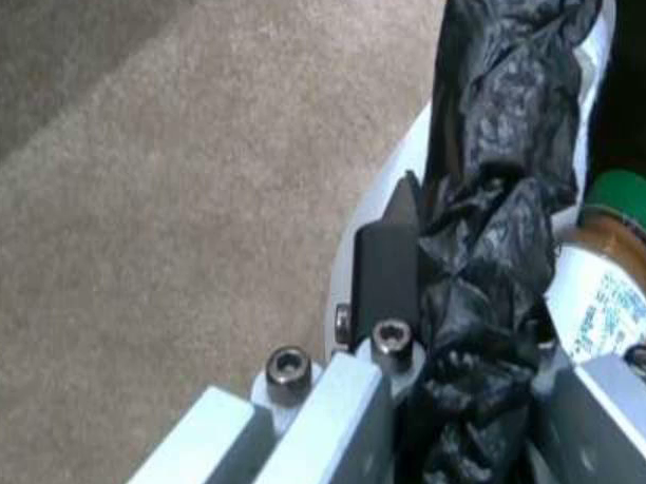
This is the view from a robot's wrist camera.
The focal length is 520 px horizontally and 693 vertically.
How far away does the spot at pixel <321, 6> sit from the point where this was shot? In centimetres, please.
60.8 centimetres
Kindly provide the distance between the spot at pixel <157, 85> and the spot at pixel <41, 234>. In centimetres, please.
14.8 centimetres
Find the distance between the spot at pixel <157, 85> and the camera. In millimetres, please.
515 millimetres
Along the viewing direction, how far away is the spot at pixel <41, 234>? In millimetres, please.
439 millimetres
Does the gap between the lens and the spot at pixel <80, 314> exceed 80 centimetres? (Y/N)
N
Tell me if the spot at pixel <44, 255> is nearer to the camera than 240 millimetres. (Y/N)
N
